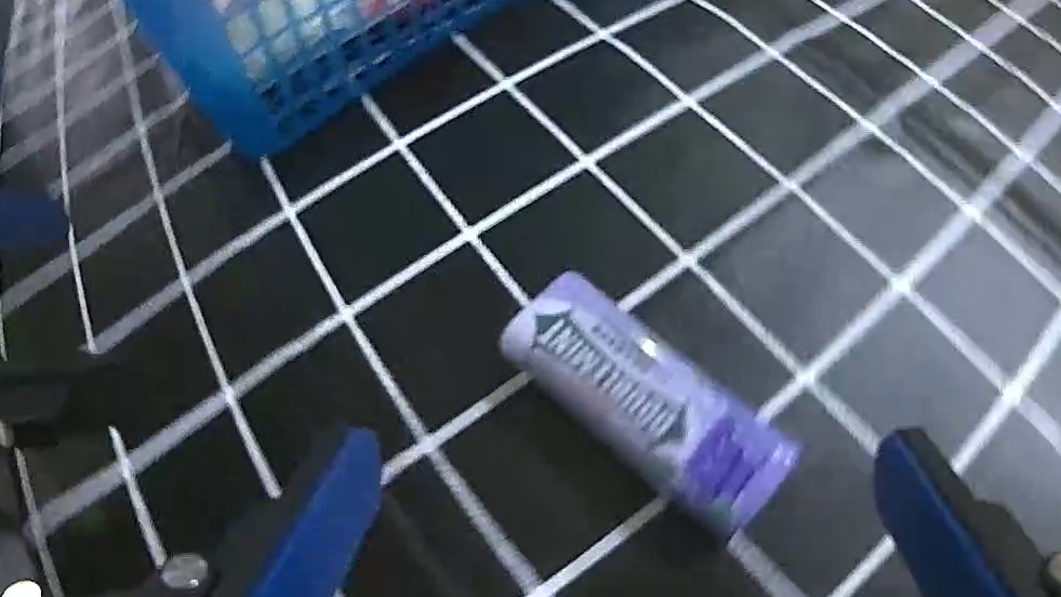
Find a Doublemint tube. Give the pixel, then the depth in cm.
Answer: <651, 401>, 15.3 centimetres
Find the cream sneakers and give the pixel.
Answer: The camera can't see the cream sneakers from here.
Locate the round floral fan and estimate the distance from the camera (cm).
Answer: The camera can't see the round floral fan from here.
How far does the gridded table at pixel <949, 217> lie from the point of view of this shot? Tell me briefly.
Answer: About 21.1 centimetres.
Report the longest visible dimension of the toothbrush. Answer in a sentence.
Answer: There isn't a toothbrush in this view.
